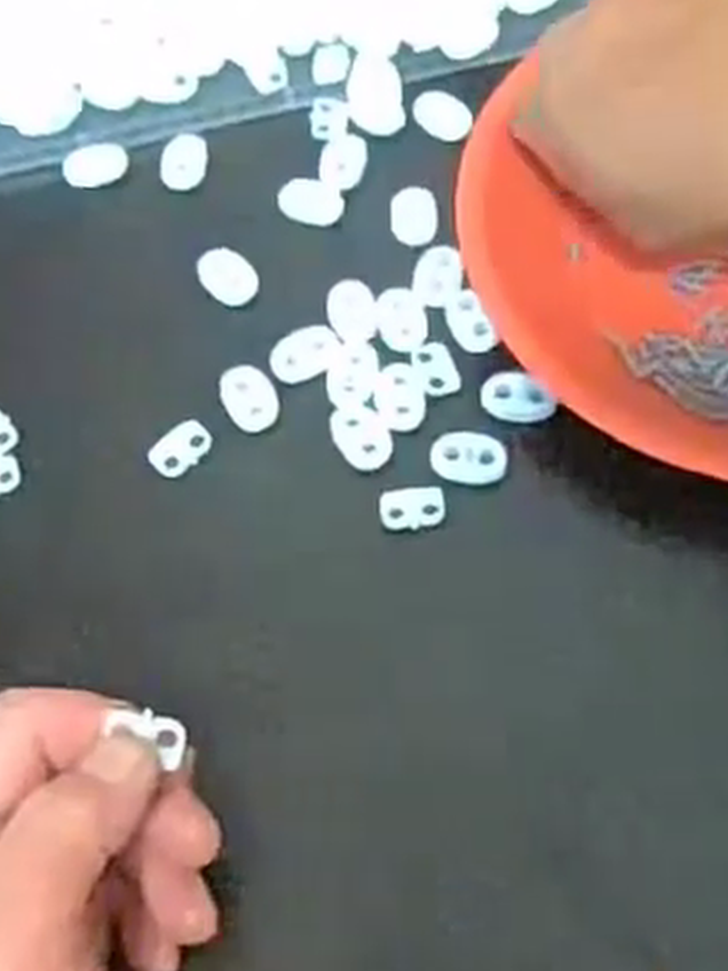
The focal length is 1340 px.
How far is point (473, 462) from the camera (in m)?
0.40
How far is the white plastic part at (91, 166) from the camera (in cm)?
47.6
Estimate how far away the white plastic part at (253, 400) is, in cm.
41.9
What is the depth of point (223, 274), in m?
0.44
